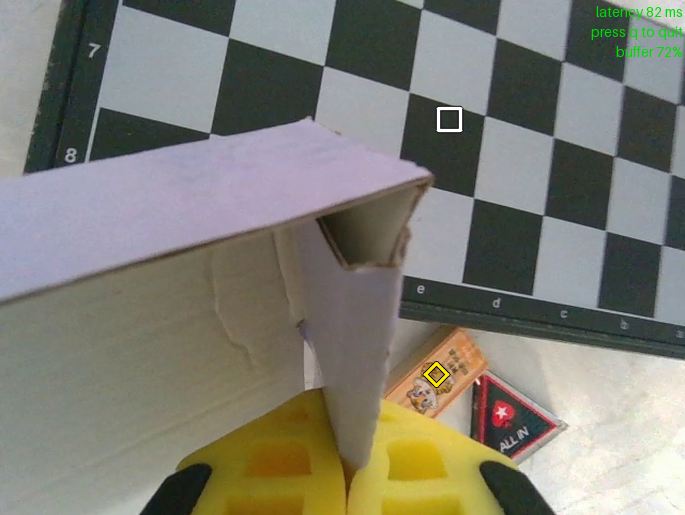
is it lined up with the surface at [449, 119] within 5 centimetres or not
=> no
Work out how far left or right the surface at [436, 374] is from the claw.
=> 4.9 centimetres to the right
